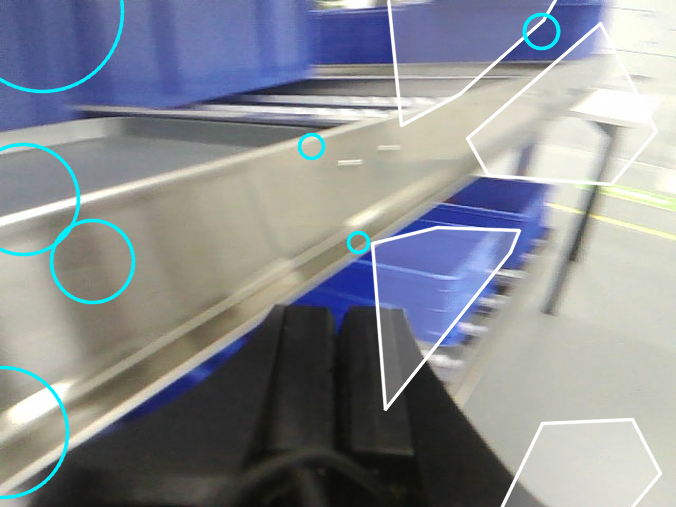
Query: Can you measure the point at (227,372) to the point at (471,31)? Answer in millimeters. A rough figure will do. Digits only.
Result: 1415
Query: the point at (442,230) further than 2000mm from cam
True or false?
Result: false
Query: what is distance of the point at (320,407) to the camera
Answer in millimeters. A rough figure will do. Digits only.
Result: 82
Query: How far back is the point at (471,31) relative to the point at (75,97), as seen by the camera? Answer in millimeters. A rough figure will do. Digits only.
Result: 816
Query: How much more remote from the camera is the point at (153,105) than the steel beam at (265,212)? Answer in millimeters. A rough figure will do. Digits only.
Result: 266
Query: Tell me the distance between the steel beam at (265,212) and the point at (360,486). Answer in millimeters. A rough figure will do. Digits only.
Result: 215
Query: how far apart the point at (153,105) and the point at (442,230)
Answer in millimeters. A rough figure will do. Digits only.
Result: 709
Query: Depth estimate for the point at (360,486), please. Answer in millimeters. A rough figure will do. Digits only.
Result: 71
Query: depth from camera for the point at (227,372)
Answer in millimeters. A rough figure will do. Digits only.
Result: 88
